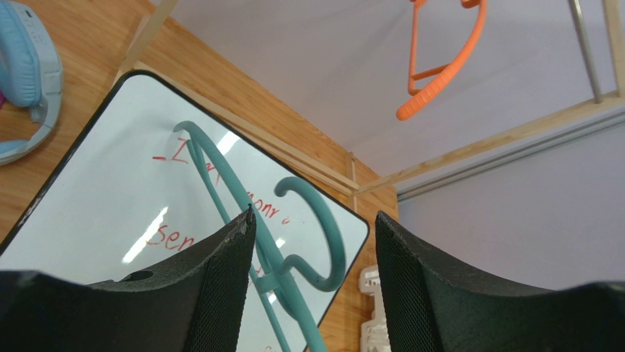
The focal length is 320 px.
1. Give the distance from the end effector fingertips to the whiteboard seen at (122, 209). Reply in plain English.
Around 27.6 centimetres, I'd say.
